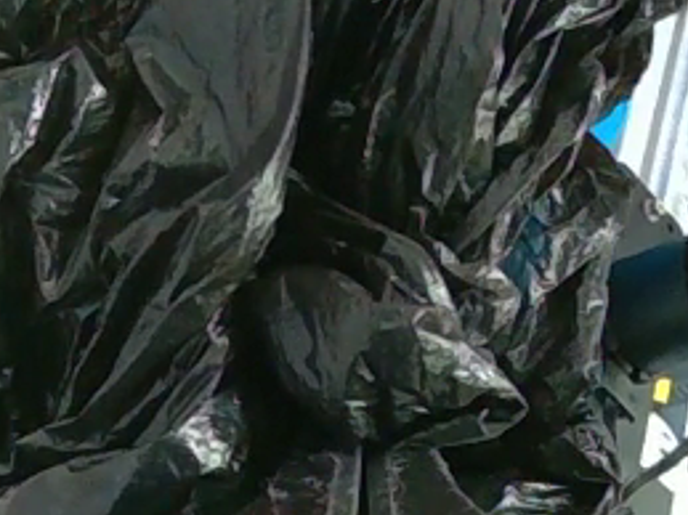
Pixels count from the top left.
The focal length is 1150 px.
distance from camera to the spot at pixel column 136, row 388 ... 12 cm
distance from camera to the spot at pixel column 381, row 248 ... 13 cm
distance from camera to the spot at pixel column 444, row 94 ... 13 cm
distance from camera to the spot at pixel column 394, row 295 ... 12 cm
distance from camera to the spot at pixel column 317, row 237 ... 13 cm
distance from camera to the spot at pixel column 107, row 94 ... 13 cm
